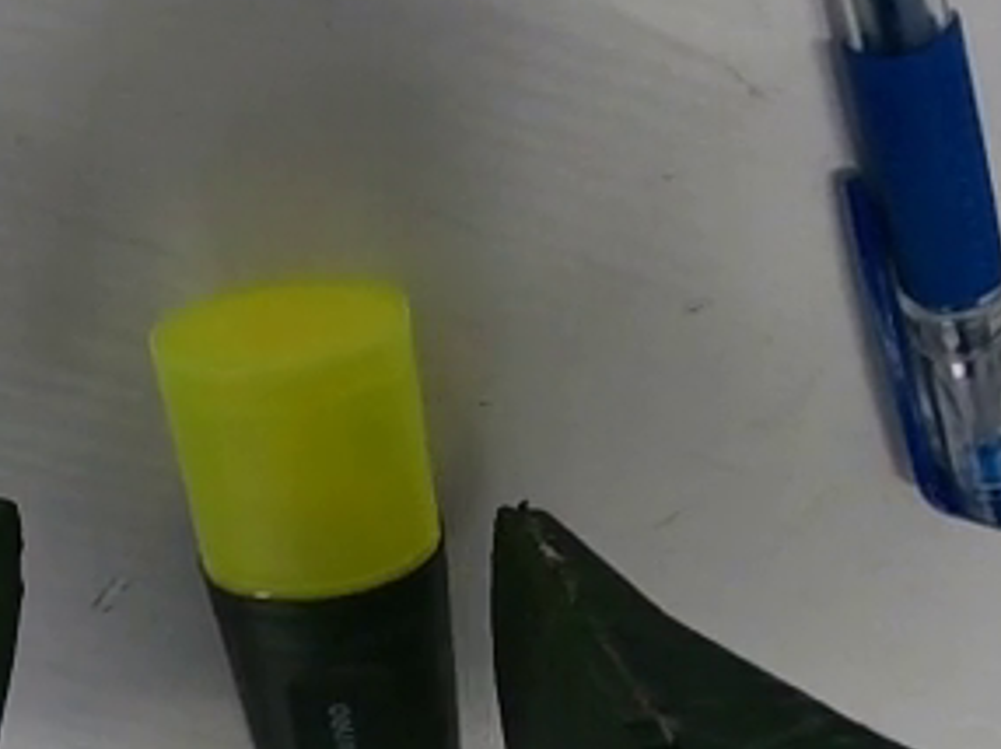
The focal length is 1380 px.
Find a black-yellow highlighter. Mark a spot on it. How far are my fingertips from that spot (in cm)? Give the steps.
Where the fingertips would meet: at (249, 532), depth ≈ 14.9 cm
Black-yellow highlighter: at (292, 379), depth ≈ 13.5 cm
Ahead = object depth - fingertip depth = 13.5 - 14.9 = -1.4 cm
Right of the fingertips ≈ 0.5 cm
Down from the fingertips ≈ -1.7 cm
Total distance = √(ahead² + right² + down²) = √((-1.4)² + 0.5² + (-1.7)²) = 2.3 cm
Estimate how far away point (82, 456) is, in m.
0.159
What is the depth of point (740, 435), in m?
0.160
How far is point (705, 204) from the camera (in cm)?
14.2
